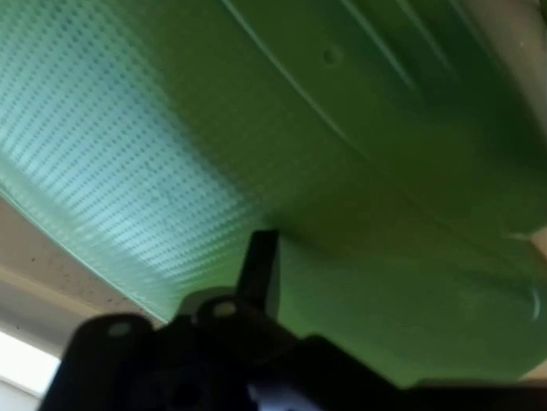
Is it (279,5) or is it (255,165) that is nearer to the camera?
(279,5)

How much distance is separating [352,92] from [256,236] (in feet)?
0.149

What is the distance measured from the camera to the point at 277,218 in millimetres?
156

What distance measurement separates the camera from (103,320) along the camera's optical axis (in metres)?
0.112

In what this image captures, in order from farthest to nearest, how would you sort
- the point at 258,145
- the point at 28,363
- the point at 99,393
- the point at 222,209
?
the point at 28,363 > the point at 222,209 > the point at 258,145 > the point at 99,393

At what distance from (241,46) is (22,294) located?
50.9 centimetres

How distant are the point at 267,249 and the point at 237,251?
31 mm

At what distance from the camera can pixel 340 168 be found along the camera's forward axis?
13.9 cm

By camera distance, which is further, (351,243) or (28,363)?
(28,363)

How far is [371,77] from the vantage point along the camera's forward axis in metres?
0.126

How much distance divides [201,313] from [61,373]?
0.027m

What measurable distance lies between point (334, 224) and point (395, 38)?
2.01 inches

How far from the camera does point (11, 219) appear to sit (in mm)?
632

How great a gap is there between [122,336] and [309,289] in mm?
72

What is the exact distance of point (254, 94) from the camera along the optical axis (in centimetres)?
13.4

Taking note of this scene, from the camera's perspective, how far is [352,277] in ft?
0.529

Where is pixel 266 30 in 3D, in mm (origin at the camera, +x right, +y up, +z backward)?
(-1, 38, -124)

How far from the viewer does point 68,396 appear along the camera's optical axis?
0.309ft

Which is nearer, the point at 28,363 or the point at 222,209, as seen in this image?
the point at 222,209

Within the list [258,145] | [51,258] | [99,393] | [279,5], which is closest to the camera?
[99,393]

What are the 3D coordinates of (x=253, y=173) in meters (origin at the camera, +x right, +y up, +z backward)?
(-0.005, 0.008, -0.149)

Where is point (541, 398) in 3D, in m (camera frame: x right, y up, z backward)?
(0.043, -0.031, -0.091)

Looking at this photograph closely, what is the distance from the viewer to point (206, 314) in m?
0.115
